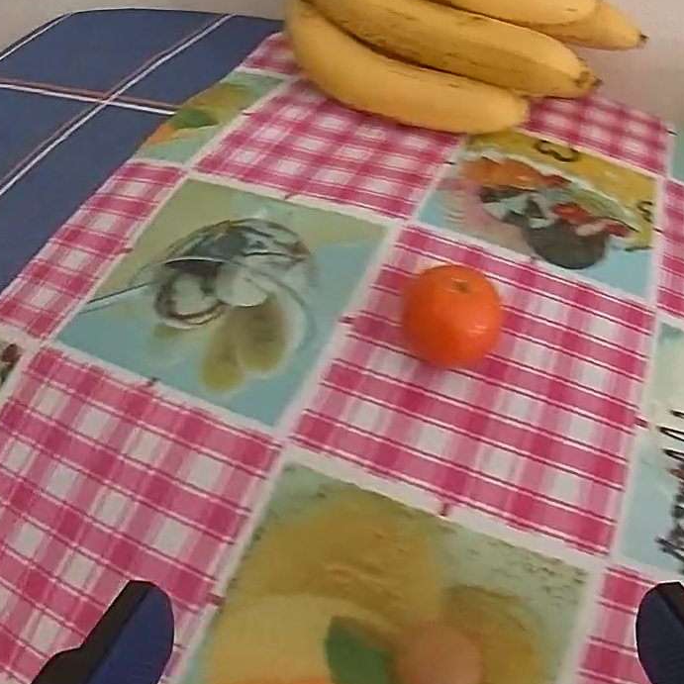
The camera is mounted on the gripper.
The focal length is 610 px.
**Depth reading at the mandarin (metres)?**
0.215 metres

**distance from camera to the small brown fruit (metres)?**
0.165 metres

**Ignore everything else; how wide is the mandarin (metres)?**
0.038 metres

**Next, the distance between the mandarin near column 451, row 316 and the small brown fruit near column 439, row 664. Give it in metres.**
0.119 metres

